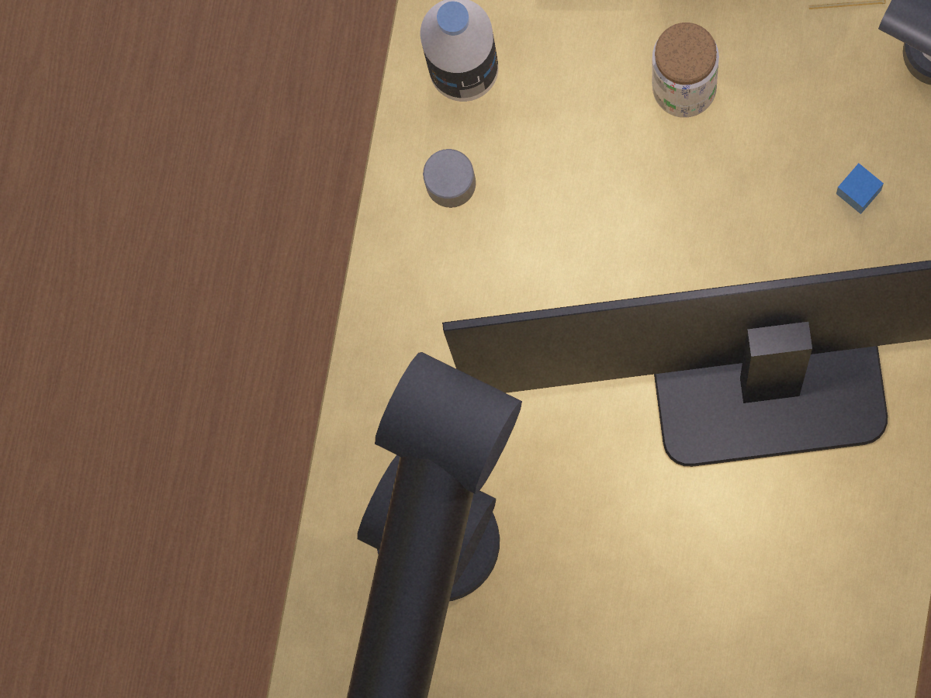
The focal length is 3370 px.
(1) Find the distance between the monitor seen at x=724, y=357 and the bottle seen at x=459, y=50.
Solution: 1.3 feet
(2) Give the depth of the bottle seen at x=459, y=50 relative to the camera.
Solution: 10.5 feet
(3) What's the camera depth reading for the spot at pixel x=549, y=324?
Solution: 9.5 feet
(4) What's the depth of the hex key seen at x=846, y=4 in this frame?
Solution: 11.0 feet
(5) I need to know: is the monitor seen at x=724, y=357 over 20 feet from the camera? Reply YES or NO.
Solution: NO
(6) How far does the camera sit from the cube seen at x=860, y=188?
Solution: 10.8 feet
(7) How much greater is the camera distance to the spot at pixel x=548, y=589 than to the spot at pixel x=894, y=4?
Solution: 1.4 feet
(8) Is it the case that the spot at pixel x=873, y=408 lies farther from the camera than the spot at pixel x=302, y=241? Reply YES or NO.
Solution: NO
